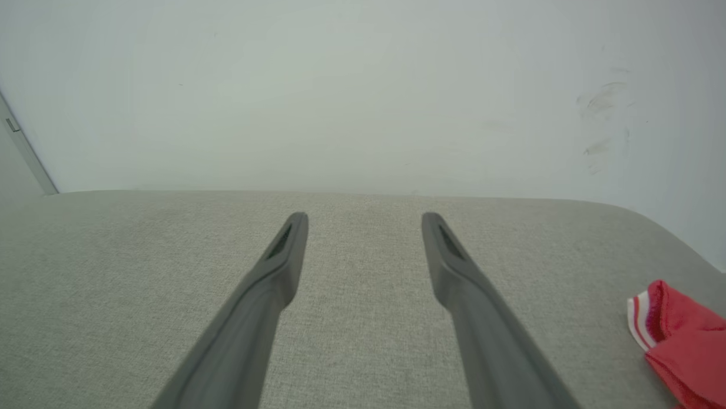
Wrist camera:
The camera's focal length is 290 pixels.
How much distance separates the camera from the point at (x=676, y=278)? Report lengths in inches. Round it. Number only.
11
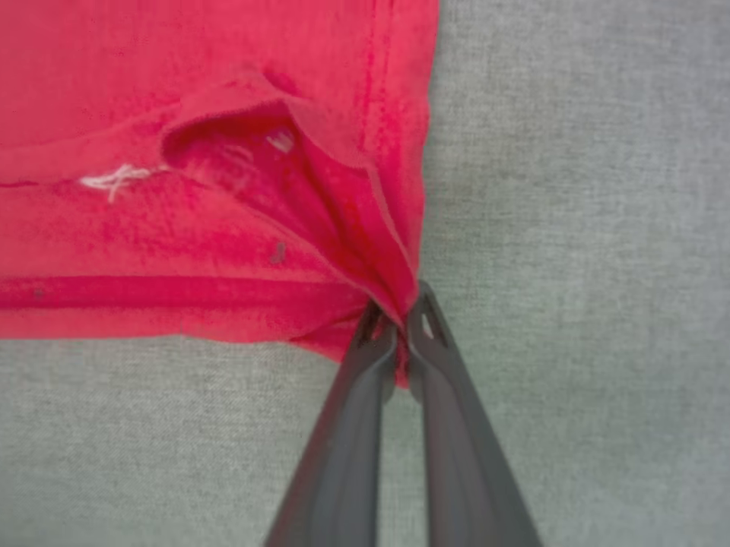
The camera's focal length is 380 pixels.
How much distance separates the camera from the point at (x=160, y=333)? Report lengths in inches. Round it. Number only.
5
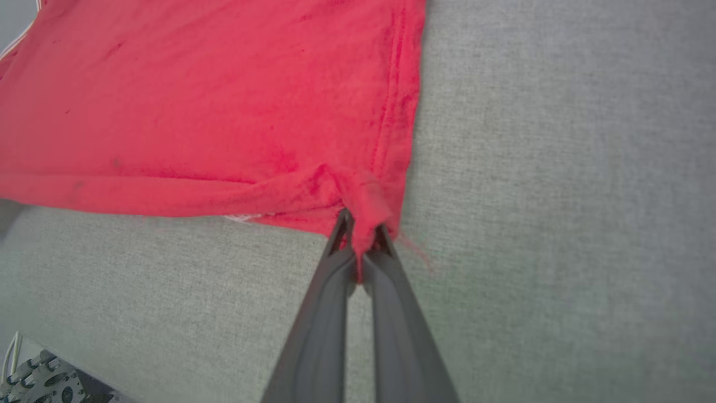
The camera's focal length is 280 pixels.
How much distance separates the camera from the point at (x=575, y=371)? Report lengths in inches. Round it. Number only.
4
